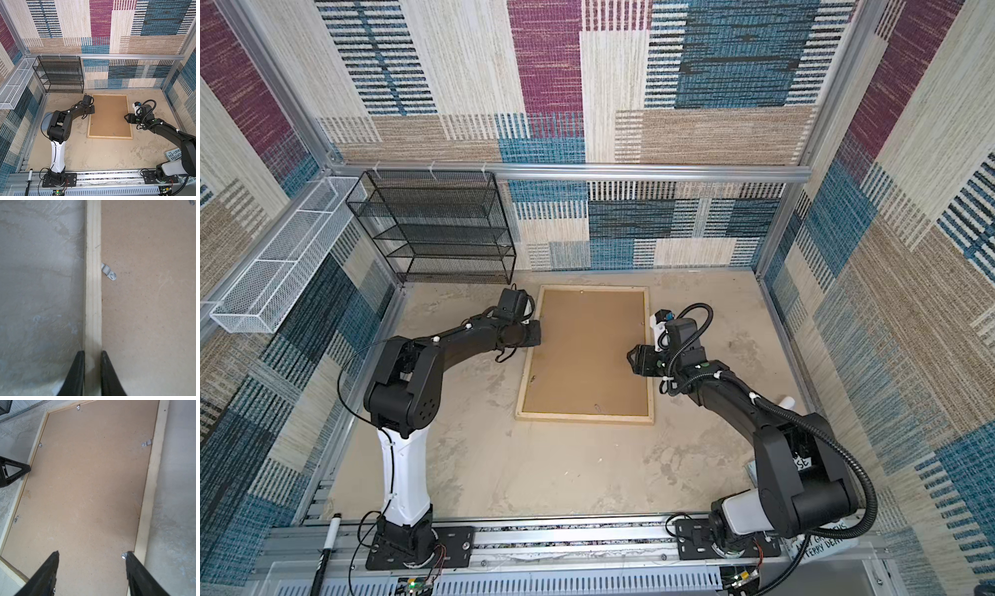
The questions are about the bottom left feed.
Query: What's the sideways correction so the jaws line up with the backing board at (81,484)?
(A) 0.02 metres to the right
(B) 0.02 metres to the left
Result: B
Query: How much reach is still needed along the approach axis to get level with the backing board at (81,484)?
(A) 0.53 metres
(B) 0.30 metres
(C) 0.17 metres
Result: C
